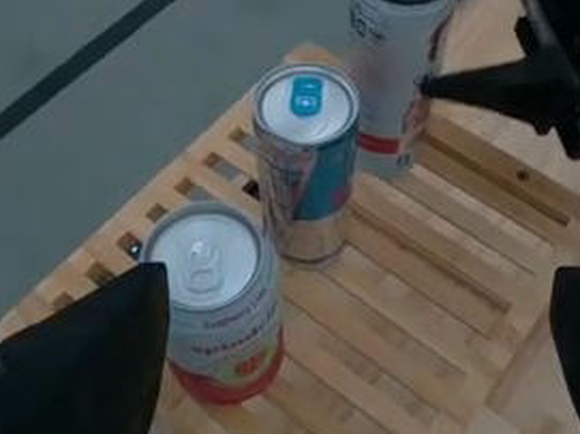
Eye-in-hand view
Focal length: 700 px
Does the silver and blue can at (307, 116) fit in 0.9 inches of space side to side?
No
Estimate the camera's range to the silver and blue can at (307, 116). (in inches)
Around 13 inches
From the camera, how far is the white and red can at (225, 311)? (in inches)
Around 12 inches
